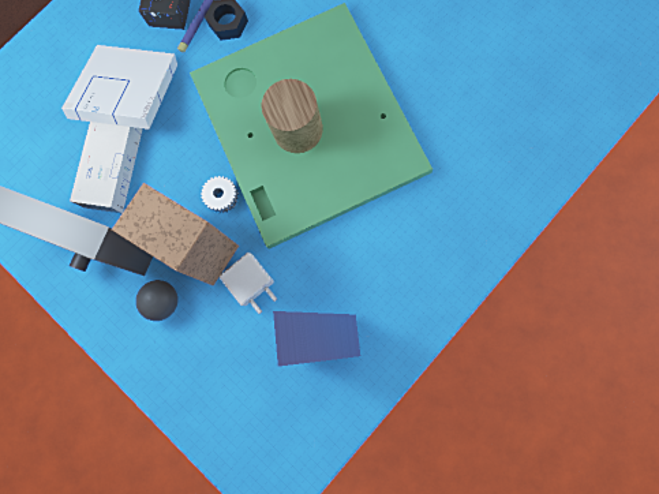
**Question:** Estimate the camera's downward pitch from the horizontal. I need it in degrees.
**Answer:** 80 deg

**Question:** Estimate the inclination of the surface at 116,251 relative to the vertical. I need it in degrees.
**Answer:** 0 deg

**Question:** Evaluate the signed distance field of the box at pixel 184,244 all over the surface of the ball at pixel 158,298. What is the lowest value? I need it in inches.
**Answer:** 0.8 in

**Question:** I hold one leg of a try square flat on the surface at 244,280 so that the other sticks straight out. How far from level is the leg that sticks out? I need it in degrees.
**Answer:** 90 deg

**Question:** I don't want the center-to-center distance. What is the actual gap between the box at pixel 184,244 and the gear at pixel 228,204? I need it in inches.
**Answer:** 0.6 in

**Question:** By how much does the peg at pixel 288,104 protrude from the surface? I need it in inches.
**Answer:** 2.7 in

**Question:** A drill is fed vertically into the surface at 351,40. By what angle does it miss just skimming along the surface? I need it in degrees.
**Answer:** 90 deg

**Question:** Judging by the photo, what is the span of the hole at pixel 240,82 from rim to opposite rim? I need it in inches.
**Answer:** 1.4 in

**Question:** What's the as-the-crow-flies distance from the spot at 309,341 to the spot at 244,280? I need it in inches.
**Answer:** 5.0 in

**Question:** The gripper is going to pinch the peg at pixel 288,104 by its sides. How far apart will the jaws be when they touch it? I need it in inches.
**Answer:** 2.0 in

